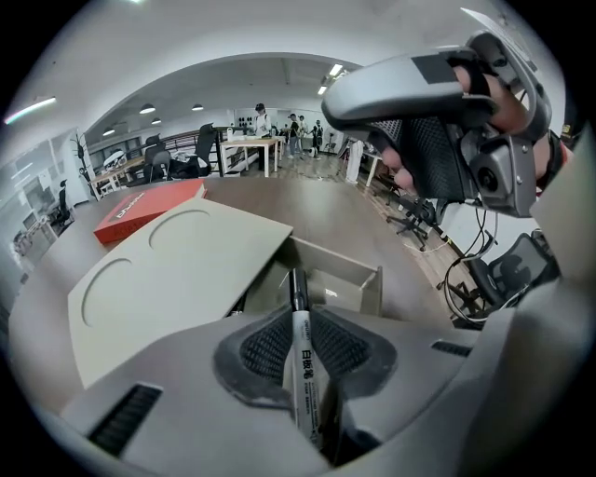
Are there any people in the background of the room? Yes, a few people are standing at the back of the room.
How far does pixel (x=246, y=198) lie from the point of view of this shot? A rough figure will do. Write numbers in words. three hundred five millimetres
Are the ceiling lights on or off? switched on
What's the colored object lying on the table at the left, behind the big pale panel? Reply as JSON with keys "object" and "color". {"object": "box", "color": "red"}
